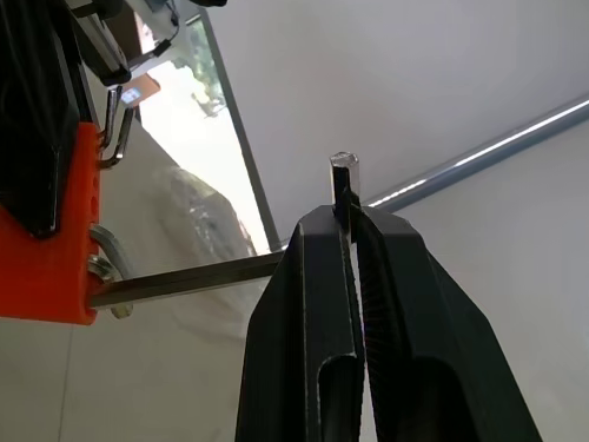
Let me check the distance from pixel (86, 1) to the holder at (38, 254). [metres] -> 0.089 m.
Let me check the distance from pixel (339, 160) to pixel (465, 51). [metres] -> 0.866 m.
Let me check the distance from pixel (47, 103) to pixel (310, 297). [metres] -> 0.079 m.
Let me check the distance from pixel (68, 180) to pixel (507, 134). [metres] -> 0.820 m.
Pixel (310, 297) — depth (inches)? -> 2.7 in.
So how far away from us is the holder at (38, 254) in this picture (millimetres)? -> 104 mm.
